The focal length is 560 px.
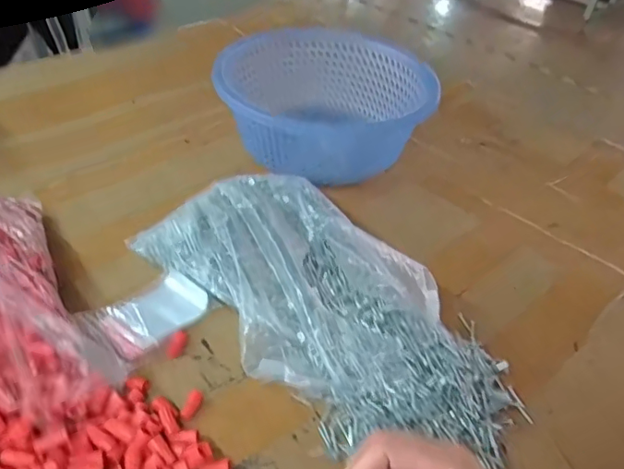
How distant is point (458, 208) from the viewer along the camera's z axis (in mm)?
673

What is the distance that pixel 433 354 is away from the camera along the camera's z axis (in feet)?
1.507

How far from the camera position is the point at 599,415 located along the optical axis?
1.485 feet

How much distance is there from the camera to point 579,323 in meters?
0.529

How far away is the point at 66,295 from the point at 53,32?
1554mm

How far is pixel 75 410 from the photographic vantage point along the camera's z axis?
1.315 feet

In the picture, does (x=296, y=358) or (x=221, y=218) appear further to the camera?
(x=221, y=218)

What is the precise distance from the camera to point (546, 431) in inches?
17.44

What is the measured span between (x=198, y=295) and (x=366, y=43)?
461 mm

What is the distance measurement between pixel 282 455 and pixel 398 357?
12.0 cm

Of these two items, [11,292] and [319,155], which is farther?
[319,155]

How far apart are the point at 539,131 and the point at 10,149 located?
72.5 cm

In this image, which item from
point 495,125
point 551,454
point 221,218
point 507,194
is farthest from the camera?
point 495,125

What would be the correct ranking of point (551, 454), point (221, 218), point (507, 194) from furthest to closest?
point (507, 194) > point (221, 218) > point (551, 454)

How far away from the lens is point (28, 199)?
0.582 metres

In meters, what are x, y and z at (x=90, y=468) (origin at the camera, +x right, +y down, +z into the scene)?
(-0.147, 0.154, 0.367)

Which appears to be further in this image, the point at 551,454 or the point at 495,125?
the point at 495,125

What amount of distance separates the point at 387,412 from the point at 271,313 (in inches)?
4.99

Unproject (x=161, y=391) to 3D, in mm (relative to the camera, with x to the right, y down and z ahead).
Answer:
(-122, 127, 448)

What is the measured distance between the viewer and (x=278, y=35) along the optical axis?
0.773 m

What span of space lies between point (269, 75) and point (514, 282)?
440mm

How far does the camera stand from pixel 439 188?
70.0 centimetres

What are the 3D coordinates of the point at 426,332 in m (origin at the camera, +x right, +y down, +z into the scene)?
(0.098, 0.084, 0.476)
